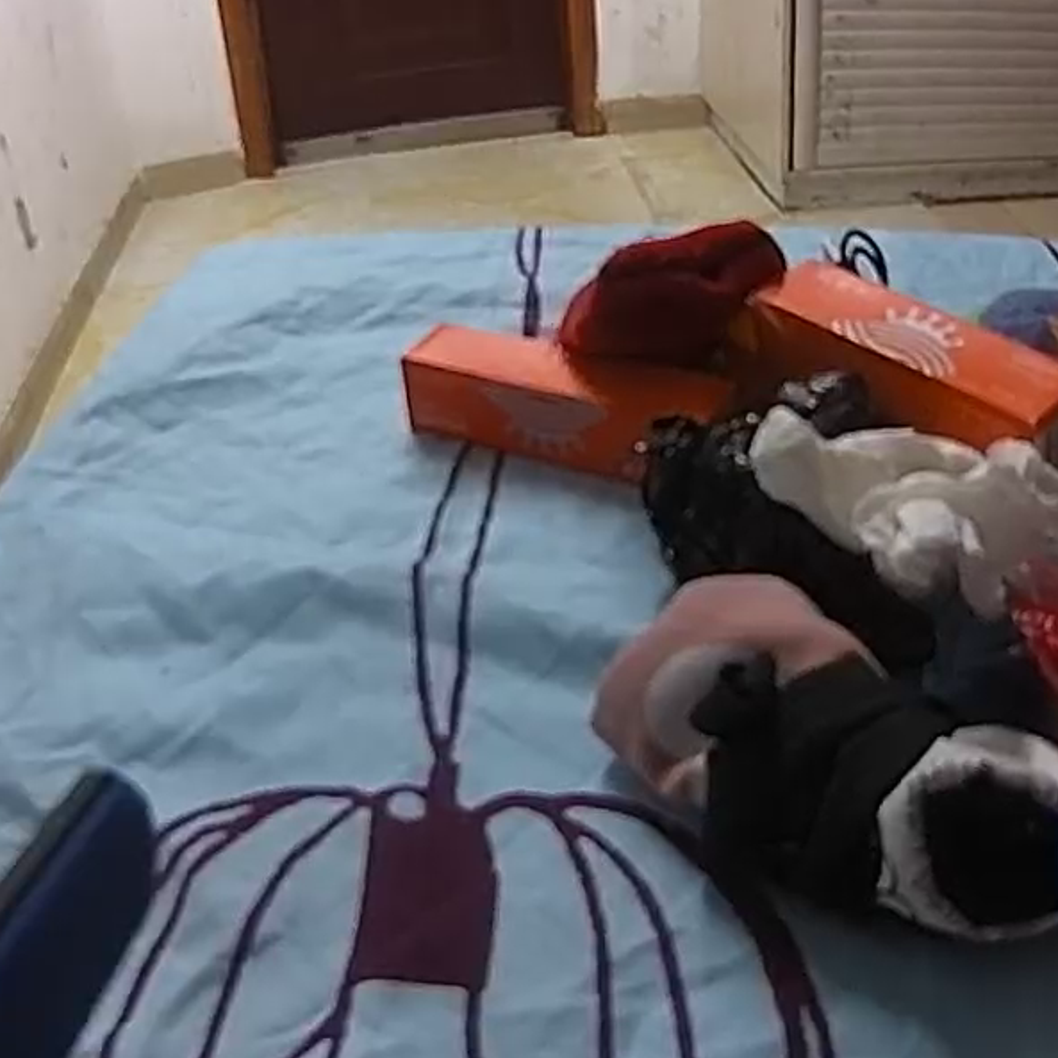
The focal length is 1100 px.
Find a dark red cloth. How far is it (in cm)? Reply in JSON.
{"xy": [678, 288], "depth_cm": 27.4}
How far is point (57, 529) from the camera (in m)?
0.274
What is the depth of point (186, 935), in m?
0.178
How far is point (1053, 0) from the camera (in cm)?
204.7
